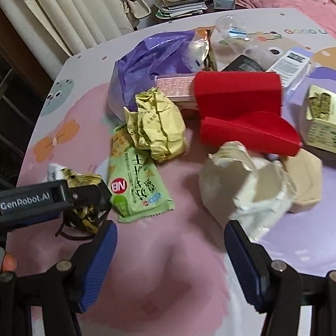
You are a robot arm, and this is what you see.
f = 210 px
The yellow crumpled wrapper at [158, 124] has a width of 0.06 metres.
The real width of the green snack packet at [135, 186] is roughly 0.06 metres.
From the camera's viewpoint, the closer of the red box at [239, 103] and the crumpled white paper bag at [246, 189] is the crumpled white paper bag.
